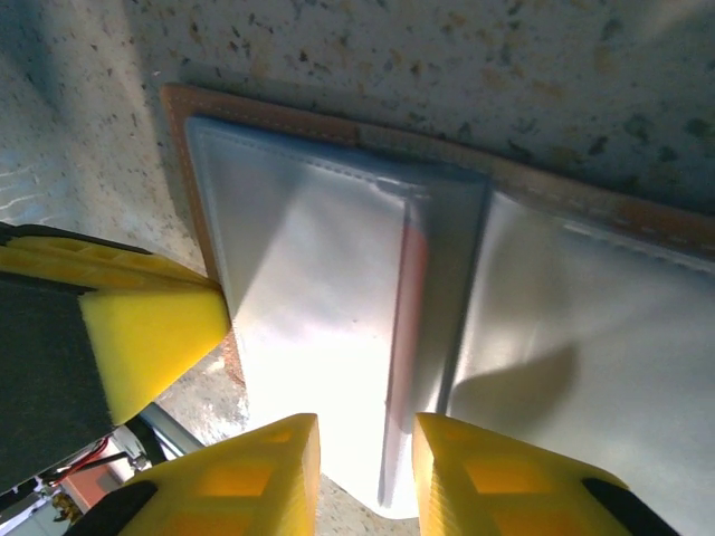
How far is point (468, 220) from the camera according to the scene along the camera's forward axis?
6.9cm

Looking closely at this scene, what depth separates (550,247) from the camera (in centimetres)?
6.5

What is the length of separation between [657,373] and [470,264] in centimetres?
3.2

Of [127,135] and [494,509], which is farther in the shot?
[127,135]

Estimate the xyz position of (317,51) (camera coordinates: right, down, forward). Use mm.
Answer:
(-7, -40, 79)

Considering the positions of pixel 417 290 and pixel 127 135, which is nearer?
pixel 417 290

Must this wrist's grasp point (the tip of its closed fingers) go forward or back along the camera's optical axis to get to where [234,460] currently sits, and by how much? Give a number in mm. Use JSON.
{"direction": "back", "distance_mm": 23}

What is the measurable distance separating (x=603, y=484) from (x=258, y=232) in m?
0.076

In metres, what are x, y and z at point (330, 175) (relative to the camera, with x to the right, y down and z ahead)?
(-0.005, -0.016, 0.075)

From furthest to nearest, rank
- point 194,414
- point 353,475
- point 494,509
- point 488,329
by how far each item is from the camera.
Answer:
point 194,414, point 353,475, point 488,329, point 494,509

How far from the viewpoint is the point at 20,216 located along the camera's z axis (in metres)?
0.275

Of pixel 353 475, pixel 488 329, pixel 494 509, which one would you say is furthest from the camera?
pixel 353 475

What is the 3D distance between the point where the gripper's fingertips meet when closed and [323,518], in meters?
0.119

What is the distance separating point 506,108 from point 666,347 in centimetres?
4.1

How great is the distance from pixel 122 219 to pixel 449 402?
14.7cm

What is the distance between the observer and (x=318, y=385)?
108 mm

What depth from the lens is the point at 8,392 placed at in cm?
9.9

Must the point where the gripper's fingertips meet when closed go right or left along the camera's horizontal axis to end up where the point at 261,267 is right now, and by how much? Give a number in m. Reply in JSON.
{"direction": "left", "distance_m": 0.024}

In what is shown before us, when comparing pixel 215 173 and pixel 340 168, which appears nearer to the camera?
pixel 340 168

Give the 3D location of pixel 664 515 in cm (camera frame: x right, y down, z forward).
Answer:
(5.3, 4.2, 7.5)

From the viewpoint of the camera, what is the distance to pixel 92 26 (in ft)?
0.399

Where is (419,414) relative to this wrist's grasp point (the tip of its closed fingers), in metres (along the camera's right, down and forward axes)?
(0.011, -0.006, -0.006)

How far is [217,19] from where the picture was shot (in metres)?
0.090

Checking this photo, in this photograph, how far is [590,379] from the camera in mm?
71

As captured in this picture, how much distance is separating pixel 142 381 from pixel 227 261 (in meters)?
0.038

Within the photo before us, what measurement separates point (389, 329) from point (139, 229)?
0.411 ft

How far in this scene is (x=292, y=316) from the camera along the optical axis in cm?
10.1
